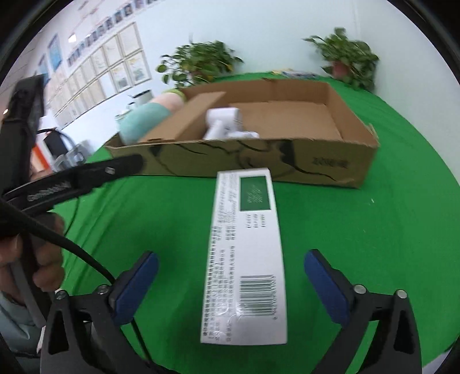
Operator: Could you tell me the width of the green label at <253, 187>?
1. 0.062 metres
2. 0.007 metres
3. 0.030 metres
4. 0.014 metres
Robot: 3.
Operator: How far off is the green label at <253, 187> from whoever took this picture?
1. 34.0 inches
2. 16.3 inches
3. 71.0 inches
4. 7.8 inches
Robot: 4.
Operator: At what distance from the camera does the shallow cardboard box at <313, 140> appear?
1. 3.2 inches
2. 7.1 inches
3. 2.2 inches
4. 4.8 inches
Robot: 2.
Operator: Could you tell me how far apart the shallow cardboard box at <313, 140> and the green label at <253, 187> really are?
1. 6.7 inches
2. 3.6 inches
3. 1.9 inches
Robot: 2.
